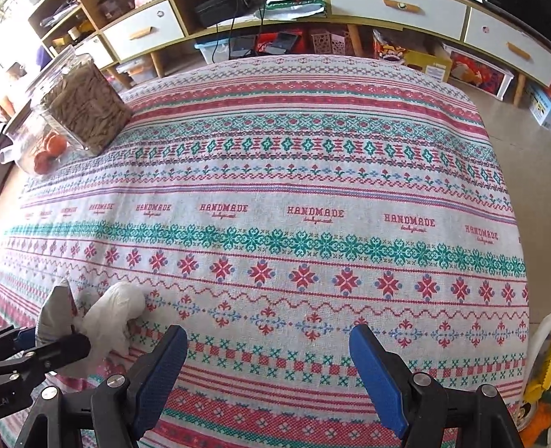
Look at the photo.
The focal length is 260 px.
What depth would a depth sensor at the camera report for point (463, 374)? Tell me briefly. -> Maybe 11.5 centimetres.
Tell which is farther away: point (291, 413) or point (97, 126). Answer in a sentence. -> Point (97, 126) is deeper.
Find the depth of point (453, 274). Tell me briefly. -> Roughly 14.7 centimetres from the viewpoint.
